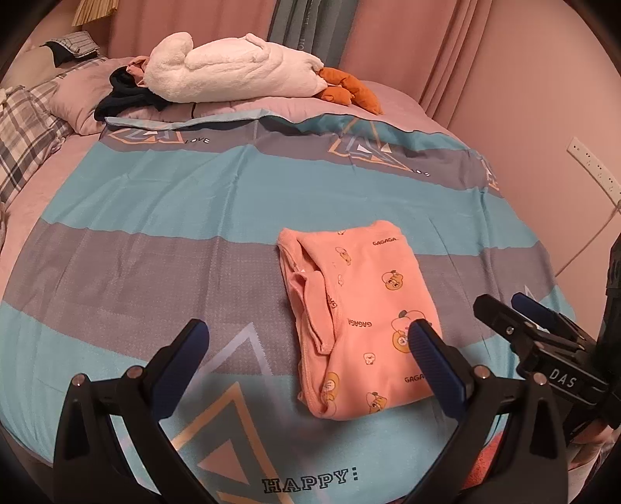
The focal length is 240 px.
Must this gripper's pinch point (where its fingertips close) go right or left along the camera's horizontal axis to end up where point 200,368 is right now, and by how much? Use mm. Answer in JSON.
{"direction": "left", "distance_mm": 104}

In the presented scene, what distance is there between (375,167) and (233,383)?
527 millimetres

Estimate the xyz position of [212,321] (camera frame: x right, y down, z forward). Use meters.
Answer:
(-0.101, 0.070, 0.221)

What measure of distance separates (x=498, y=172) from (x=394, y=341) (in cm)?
140.2

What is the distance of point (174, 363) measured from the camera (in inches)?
2.91

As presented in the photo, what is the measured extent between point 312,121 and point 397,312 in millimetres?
504

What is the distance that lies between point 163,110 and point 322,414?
2.452 feet

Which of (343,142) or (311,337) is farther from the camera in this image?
(343,142)

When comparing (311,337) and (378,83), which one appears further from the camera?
(378,83)

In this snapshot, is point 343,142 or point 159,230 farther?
point 343,142

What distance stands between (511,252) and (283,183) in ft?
1.876

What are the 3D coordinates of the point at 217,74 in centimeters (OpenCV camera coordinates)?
(-22.6, -42.8, 41.6)

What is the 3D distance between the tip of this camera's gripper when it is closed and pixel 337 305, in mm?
97

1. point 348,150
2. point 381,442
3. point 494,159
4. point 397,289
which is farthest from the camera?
point 494,159

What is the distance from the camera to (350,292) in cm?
25.1

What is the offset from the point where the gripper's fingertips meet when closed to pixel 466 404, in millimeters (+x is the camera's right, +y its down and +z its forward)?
(53, 17, -75)

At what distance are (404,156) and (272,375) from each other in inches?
26.33

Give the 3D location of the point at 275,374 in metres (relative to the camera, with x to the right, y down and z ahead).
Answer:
(-0.034, 0.114, 0.201)

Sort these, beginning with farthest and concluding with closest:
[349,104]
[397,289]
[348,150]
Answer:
[349,104] > [348,150] > [397,289]

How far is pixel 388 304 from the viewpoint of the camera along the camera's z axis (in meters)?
0.254

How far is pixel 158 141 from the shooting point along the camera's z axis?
17.26 inches

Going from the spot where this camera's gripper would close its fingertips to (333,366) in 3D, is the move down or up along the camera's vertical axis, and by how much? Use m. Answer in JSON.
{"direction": "down", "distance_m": 0.060}

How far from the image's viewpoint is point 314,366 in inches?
7.38

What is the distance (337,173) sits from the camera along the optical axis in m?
0.469

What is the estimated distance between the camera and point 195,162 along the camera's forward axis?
399mm

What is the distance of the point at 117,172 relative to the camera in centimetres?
33.6

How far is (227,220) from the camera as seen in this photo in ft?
1.037
